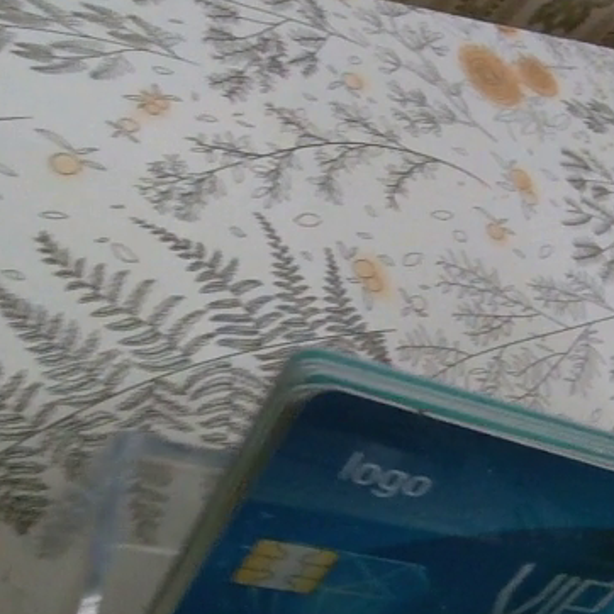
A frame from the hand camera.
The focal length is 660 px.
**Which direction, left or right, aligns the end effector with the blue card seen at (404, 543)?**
right

